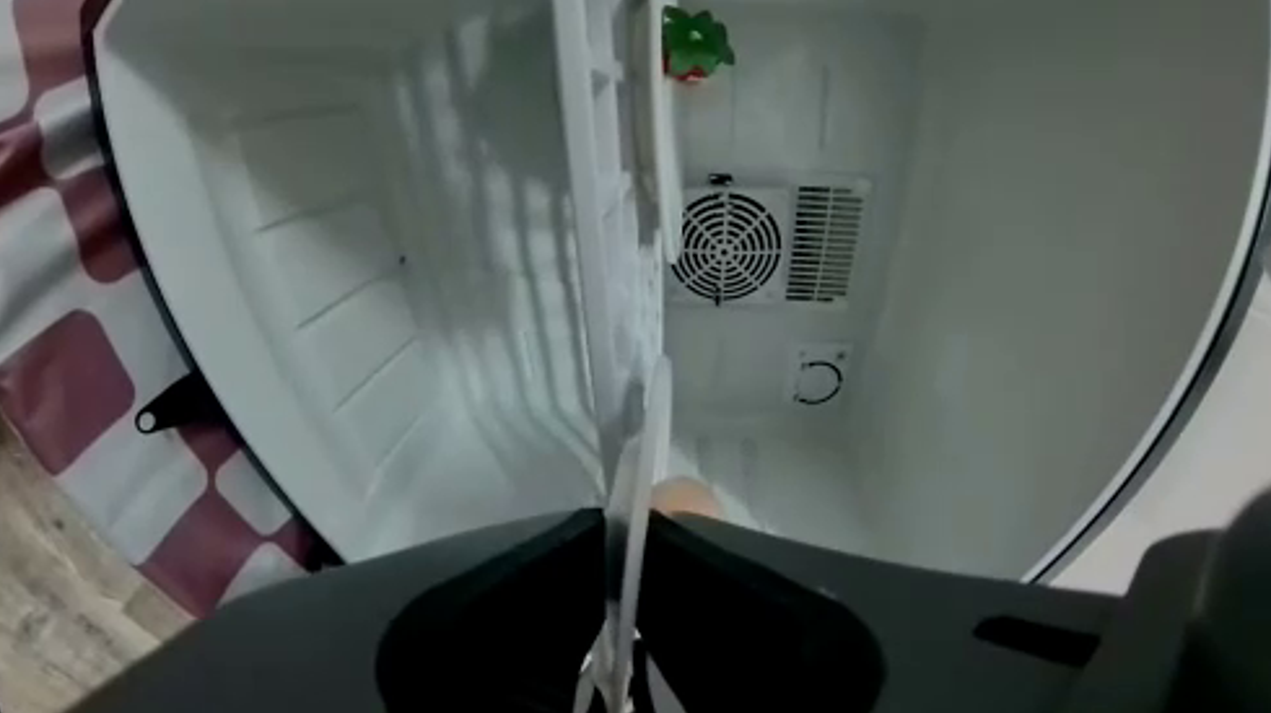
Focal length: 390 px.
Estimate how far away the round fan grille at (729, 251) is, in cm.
28.2
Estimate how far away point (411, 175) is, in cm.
28.2
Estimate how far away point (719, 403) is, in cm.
34.3
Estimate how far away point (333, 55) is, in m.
0.194
